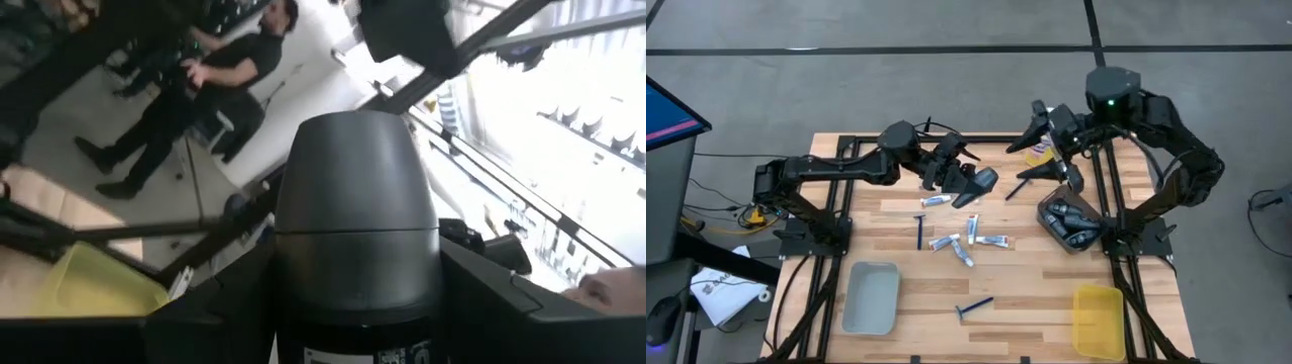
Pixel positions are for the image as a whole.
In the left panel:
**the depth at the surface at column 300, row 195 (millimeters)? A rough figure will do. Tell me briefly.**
Roughly 87 millimeters from the viewpoint.

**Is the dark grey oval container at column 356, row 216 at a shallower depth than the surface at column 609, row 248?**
Yes

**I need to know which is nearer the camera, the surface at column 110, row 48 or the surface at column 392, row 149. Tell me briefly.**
Should be the surface at column 392, row 149.

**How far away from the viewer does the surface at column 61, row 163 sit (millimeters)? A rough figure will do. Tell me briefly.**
Depth: 1996 millimeters.

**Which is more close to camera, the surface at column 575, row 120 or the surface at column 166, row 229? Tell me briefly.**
The closer one is the surface at column 166, row 229.

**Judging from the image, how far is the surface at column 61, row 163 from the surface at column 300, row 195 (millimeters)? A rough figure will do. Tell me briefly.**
Just about 2506 millimeters.

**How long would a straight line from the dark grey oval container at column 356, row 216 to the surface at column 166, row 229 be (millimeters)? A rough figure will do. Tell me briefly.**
579 millimeters

